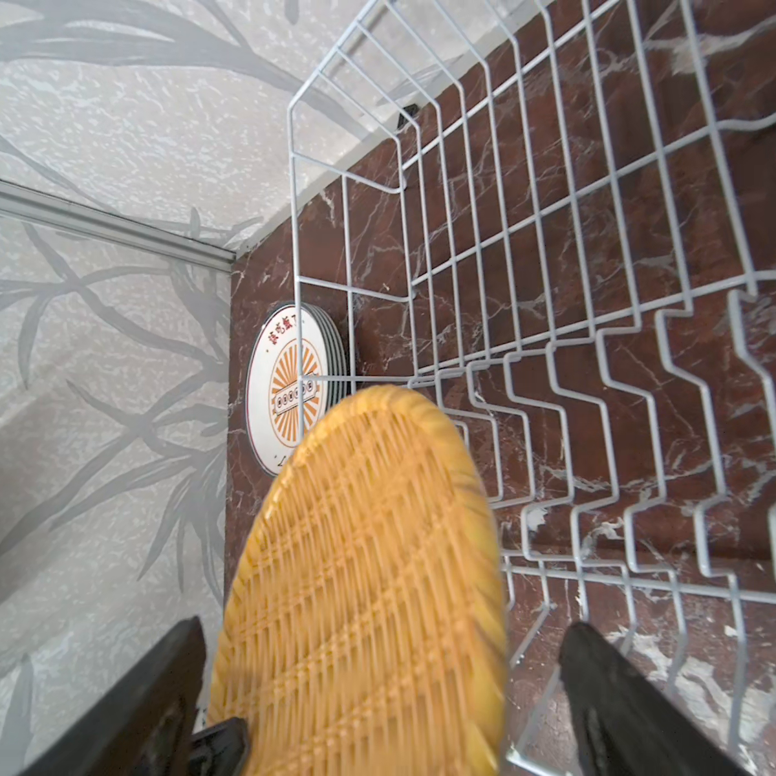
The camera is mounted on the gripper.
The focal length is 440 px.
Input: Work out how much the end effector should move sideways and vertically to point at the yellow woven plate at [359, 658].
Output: 0.7 cm to the left; 4.7 cm down
